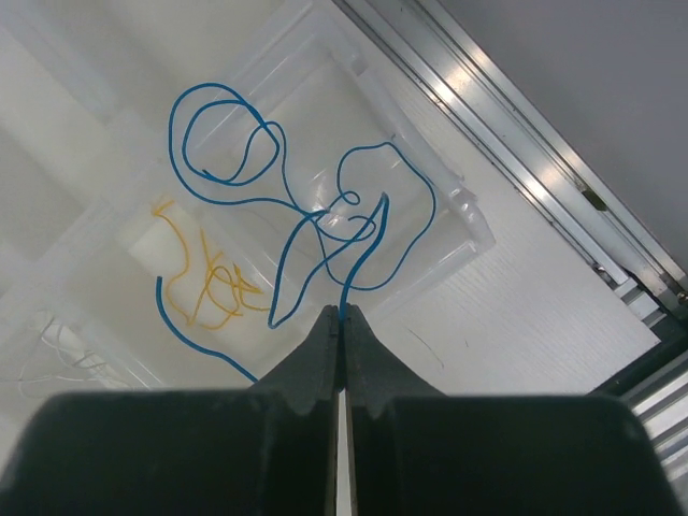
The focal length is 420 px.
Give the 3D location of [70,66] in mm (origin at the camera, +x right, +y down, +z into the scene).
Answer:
(-146, -105, 220)

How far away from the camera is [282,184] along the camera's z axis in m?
0.307

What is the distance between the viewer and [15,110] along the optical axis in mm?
303

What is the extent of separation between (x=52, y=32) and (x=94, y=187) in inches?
4.96

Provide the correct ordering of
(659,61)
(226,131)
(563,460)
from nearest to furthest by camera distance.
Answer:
(563,460) → (226,131) → (659,61)

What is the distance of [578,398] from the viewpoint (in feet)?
0.109

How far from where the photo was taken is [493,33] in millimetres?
282

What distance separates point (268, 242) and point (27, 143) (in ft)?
0.675

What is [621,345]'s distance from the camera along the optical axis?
1.117 ft

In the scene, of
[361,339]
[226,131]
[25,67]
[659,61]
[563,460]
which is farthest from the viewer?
[25,67]

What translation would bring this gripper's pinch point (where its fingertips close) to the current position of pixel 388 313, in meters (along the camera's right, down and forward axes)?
(0.033, 0.018, 0.153)

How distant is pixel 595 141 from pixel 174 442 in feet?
1.120

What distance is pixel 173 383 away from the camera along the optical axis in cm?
29.6

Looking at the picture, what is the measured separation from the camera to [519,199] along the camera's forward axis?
1.015ft

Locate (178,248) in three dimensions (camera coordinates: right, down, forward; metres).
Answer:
(-0.131, -0.012, 0.329)

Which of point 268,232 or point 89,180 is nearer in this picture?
point 268,232

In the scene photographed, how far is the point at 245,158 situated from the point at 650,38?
26.5cm

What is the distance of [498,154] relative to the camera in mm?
312

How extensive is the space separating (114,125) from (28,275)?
0.380 ft

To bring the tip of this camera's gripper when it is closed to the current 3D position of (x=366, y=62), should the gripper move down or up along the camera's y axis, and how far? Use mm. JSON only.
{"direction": "up", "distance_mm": 121}

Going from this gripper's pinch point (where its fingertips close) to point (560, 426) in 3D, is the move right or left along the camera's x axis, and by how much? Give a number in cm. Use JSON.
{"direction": "right", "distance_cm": 1.8}

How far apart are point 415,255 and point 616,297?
0.553 ft

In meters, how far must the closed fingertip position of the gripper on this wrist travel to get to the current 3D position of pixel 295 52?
0.145

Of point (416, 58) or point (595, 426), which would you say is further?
point (416, 58)

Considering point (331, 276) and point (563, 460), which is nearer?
point (563, 460)

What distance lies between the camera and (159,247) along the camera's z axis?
329mm

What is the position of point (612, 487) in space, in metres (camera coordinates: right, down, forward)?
(0.019, 0.016, 0.029)
